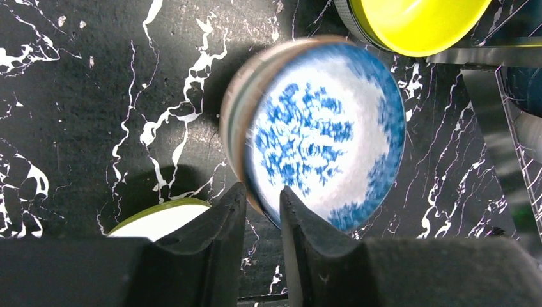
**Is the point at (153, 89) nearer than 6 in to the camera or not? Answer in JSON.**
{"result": false}

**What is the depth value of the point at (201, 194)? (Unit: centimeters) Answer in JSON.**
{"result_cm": 25.8}

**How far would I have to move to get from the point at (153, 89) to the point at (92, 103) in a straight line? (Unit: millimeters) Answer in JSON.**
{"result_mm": 44}

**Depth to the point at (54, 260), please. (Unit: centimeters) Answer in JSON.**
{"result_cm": 3.2}

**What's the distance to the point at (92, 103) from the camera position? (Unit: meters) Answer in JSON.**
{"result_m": 0.203}

